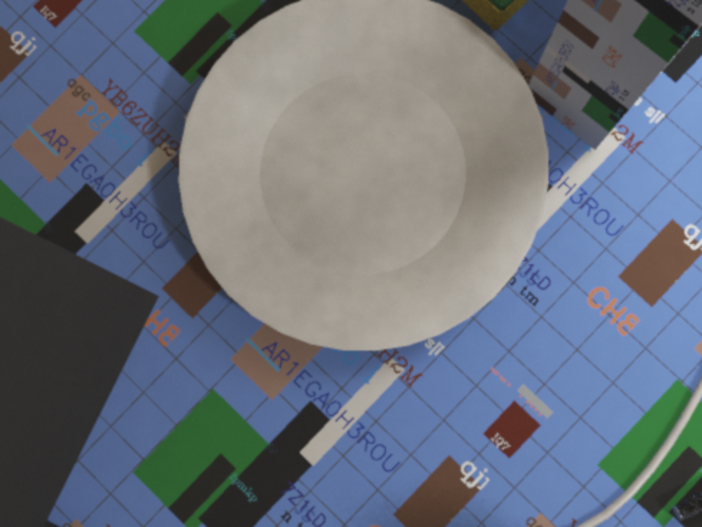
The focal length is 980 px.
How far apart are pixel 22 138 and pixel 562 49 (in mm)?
346

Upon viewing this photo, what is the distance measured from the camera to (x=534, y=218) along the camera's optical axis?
598 millimetres

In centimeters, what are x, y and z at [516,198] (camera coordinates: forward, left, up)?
(60.6, -10.1, 3.9)

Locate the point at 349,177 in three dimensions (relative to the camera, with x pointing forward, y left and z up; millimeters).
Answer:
(623, 1, 54)

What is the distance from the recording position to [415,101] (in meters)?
0.629

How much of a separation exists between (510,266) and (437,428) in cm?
10.9

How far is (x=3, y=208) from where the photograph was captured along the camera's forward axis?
0.631 meters

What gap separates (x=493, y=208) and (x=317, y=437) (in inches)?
7.02

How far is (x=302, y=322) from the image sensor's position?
596 millimetres

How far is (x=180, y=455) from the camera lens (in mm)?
605

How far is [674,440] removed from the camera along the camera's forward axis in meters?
0.593

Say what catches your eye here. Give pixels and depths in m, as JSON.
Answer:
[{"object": "plate", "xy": [363, 170], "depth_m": 0.623}]

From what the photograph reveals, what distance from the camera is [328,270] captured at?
0.614m

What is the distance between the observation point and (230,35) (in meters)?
0.643
